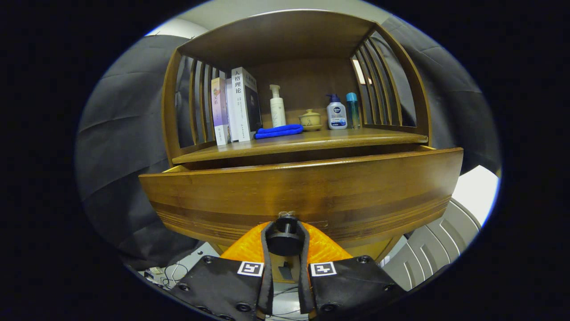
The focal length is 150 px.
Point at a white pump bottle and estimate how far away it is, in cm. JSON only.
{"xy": [277, 107], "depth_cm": 43.4}
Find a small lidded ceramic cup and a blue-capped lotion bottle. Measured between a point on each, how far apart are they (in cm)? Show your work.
Small lidded ceramic cup: pixel (310, 119), depth ≈ 44.7 cm
Blue-capped lotion bottle: pixel (336, 112), depth ≈ 42.9 cm
Difference in the image plane ≈ 9.2 cm
Depth difference = 44.7 − 42.9 = 1.8 cm
Total distance = √(difference in the image plane² + depth difference²) = √(9.2² + 1.8²) = 9.4 cm
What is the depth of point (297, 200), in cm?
14.3
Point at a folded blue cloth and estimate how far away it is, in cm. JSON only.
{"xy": [279, 130], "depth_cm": 40.1}
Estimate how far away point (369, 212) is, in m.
0.140
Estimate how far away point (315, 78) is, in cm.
46.7
